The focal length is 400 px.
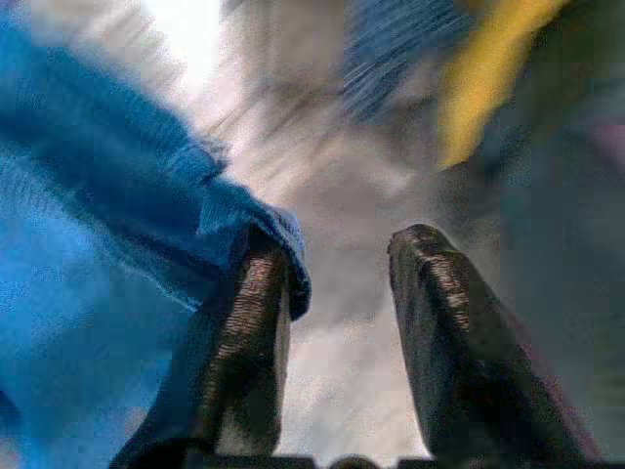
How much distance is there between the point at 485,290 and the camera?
67 millimetres

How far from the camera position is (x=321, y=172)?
1.002 meters

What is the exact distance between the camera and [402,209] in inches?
37.94

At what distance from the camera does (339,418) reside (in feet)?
2.436

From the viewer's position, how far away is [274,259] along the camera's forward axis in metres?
0.079

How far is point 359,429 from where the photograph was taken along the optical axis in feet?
2.419
